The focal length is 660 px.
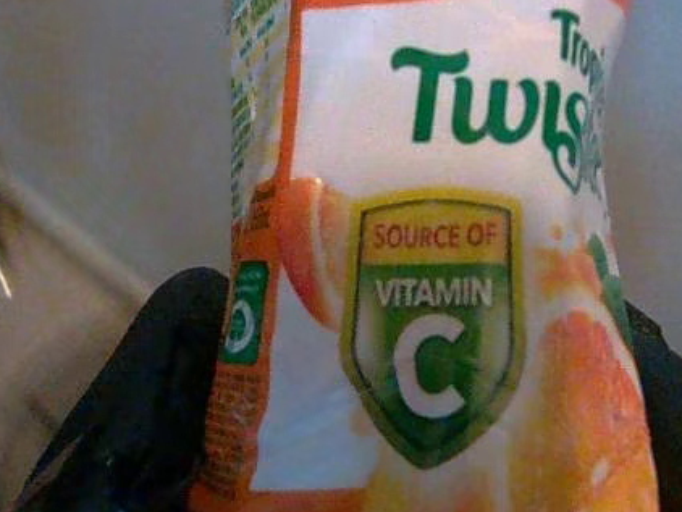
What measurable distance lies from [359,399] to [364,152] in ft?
0.077

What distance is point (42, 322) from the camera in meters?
0.825

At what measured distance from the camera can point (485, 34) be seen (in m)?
0.064

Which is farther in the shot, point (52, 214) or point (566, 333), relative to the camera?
point (52, 214)

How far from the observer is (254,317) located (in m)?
0.066

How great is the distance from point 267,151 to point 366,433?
0.030 m

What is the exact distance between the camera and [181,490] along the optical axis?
65 mm

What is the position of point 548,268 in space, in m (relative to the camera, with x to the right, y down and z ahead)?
(0.020, 0.001, 0.062)

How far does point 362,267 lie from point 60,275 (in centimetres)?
86.4

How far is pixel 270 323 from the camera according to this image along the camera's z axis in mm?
64

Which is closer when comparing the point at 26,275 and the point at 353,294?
the point at 353,294

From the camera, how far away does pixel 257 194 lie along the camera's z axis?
0.068 meters

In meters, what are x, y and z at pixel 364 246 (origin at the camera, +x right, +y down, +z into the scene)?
(0.002, -0.001, 0.063)

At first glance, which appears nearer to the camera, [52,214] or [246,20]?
[246,20]

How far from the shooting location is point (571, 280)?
62mm

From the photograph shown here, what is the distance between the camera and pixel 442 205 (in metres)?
0.062

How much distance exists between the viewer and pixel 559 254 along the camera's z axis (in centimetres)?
6.2

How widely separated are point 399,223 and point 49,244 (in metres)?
0.856

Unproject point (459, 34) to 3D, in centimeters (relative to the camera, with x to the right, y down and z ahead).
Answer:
(1.2, -2.2, 6.4)
